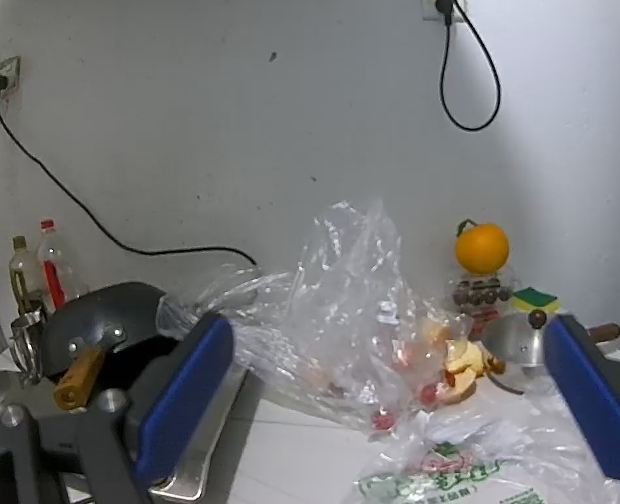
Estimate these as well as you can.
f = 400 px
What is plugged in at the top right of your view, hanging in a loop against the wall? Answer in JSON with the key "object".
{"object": "black power cord"}
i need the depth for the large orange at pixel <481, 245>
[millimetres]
625 mm
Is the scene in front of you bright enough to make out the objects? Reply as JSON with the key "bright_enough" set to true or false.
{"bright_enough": true}
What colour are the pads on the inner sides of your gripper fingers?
The pads on my gripper fingers are blue.
